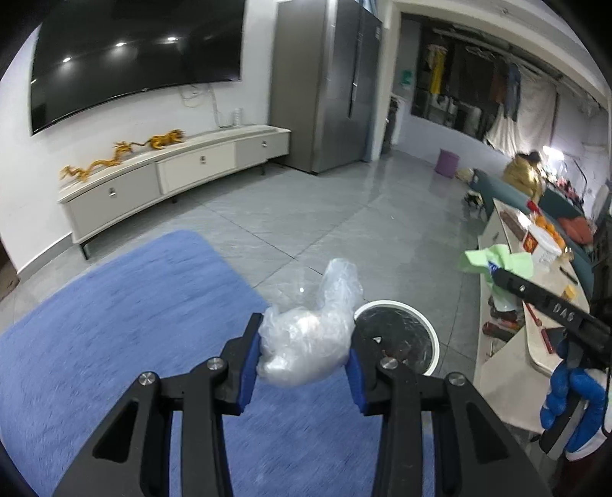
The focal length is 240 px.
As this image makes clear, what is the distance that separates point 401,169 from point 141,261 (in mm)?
2847

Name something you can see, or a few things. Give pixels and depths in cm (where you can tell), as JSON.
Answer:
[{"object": "white round trash bin", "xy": [406, 337], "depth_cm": 59.1}, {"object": "large TV", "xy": [134, 61]}, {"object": "low white TV cabinet", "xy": [172, 180], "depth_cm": 123.9}, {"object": "crumpled clear plastic bag", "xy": [310, 340]}, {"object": "blue rug", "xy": [115, 329], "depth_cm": 23.4}, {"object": "grey fridge", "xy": [329, 84], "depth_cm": 144.5}]

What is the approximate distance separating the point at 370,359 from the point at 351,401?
17.2 cm

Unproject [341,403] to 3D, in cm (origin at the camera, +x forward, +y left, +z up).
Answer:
(20.8, -4.1, -15.2)

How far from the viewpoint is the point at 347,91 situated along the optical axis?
1.644 m

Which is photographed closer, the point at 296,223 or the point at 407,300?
the point at 407,300

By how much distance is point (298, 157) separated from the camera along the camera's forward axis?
194.5cm

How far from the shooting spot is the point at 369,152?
2435 mm

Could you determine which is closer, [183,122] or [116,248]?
[116,248]

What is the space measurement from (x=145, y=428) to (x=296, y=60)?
2160mm

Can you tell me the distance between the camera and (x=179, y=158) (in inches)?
47.35

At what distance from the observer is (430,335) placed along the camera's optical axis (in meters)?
0.520

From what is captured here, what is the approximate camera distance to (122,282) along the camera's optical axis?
295 mm

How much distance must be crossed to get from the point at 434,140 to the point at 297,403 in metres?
3.988

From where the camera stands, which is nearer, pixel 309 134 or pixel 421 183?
pixel 309 134

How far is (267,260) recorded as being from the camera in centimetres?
107.8

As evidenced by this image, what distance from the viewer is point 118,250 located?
1.015 m

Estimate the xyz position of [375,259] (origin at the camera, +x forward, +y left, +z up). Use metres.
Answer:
(1.148, -0.364, -0.012)
